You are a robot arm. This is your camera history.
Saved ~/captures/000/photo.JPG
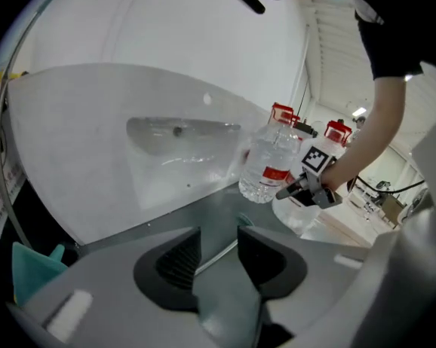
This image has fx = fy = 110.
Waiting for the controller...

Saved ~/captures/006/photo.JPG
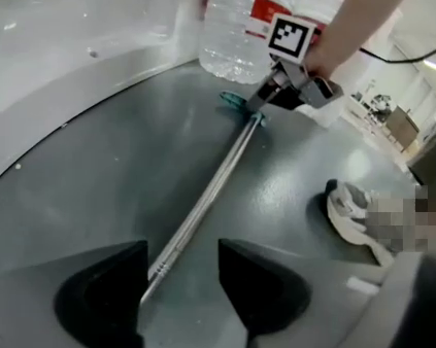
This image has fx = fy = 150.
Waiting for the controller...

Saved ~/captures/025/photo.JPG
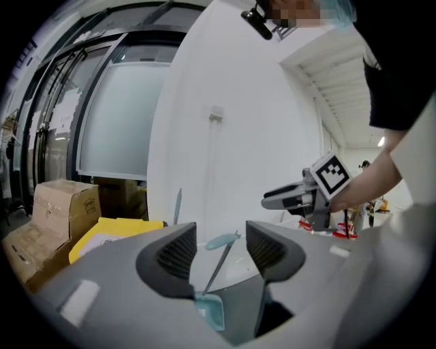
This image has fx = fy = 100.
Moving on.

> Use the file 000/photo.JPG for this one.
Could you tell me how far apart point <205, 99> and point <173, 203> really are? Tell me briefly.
Best guess: 41.3 cm.
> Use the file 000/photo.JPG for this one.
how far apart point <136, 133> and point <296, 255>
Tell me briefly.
Best guess: 33.5 cm.
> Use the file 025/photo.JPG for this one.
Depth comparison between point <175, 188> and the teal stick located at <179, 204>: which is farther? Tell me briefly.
Farther: point <175, 188>
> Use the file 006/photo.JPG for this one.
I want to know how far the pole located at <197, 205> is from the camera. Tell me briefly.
Depth: 18.3 cm.
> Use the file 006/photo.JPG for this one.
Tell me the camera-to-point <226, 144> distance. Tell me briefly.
The camera is 26.4 cm from point <226, 144>.
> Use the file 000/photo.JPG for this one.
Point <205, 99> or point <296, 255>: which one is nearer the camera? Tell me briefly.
The nearer one is point <296, 255>.
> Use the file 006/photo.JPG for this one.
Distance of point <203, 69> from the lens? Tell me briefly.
Estimated at 45.9 cm.
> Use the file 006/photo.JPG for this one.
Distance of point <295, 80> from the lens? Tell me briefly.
About 22.2 cm from the camera.
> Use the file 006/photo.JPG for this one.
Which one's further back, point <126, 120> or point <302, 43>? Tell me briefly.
That's point <126, 120>.
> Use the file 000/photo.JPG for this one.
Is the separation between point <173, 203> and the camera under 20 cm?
No.
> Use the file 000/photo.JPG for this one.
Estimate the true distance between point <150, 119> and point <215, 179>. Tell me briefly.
42.4 cm or so.
